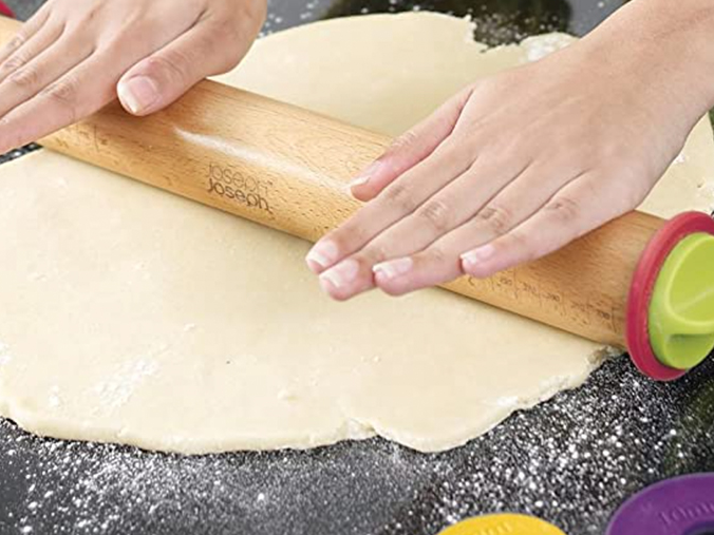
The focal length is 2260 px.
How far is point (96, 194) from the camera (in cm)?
97.5
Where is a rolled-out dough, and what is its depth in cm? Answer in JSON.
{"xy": [240, 292], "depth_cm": 90.5}
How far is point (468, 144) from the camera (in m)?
0.858
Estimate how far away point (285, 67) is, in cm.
106.4
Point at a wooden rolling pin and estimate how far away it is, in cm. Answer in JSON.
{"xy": [294, 176], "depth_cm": 90.0}
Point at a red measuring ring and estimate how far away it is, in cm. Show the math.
Pixel: (646, 288)
Edges: (638, 369), (682, 212)
Apparent size = sqrt((682 - 638)^2 + (369 - 212)^2) = 163 px
Physical size: about 5.9 cm
Distance = focal length * physical size / apparent size = 2260 * 5.9 / 163 = 81.8 cm
